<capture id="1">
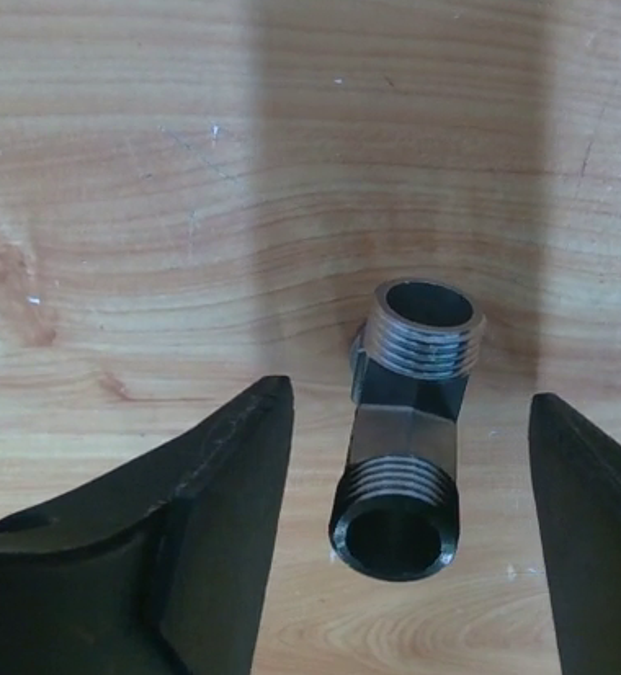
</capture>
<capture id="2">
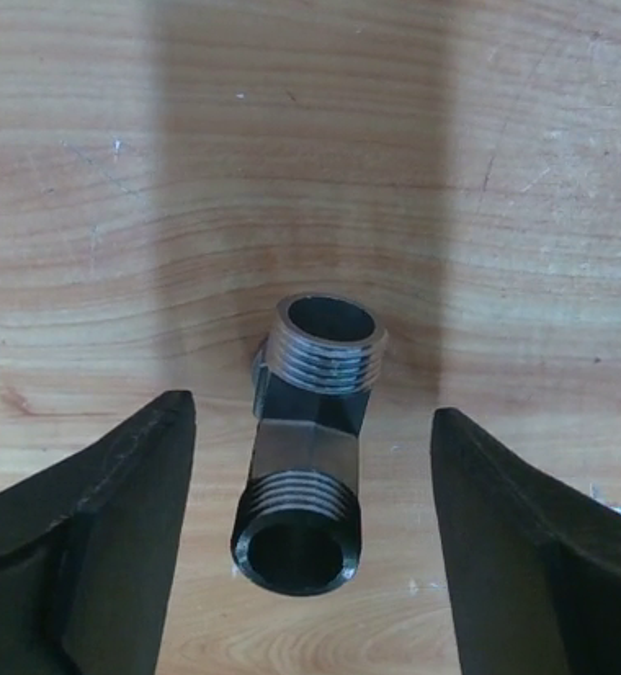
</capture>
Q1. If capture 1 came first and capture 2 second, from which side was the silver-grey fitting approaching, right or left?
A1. right

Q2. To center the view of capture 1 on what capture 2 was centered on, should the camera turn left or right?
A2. right

